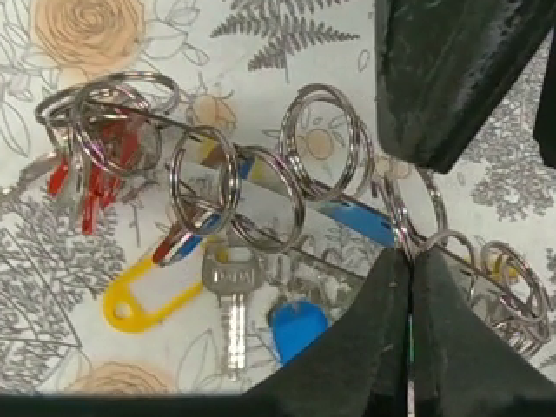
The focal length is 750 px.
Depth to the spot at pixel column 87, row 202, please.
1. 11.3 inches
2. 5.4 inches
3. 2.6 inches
1
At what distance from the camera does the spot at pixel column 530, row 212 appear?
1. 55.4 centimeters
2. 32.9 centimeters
2
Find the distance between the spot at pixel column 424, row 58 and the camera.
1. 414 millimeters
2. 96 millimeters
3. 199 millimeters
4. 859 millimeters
2
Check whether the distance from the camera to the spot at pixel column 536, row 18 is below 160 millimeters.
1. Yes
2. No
1
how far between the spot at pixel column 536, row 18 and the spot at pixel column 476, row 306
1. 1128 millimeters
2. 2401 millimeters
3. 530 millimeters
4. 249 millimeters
4
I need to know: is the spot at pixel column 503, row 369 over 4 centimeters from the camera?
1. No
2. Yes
2
